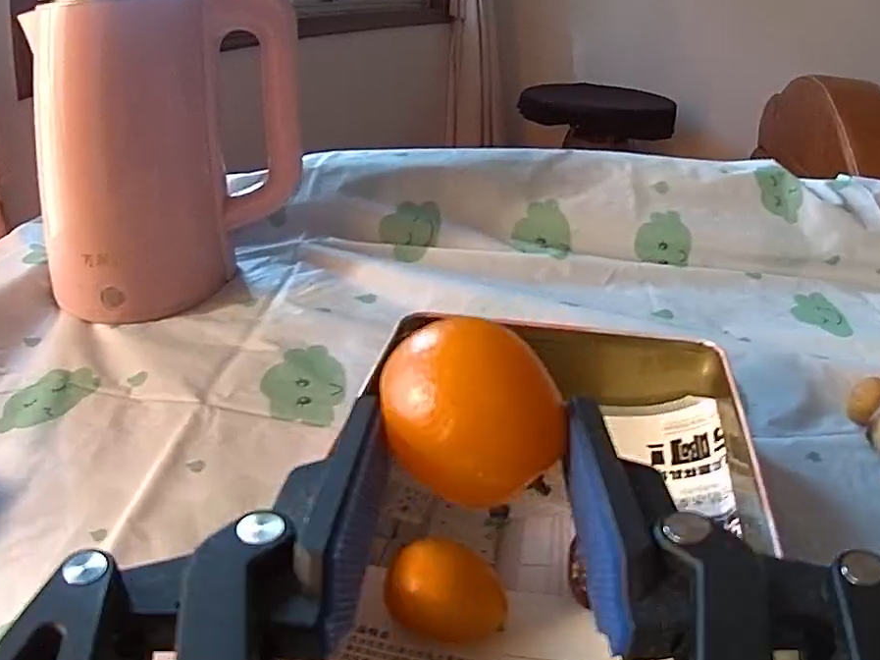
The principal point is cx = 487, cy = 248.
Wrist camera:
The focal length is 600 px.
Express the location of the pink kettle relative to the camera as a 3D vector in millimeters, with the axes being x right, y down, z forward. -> [-203, -30, 324]
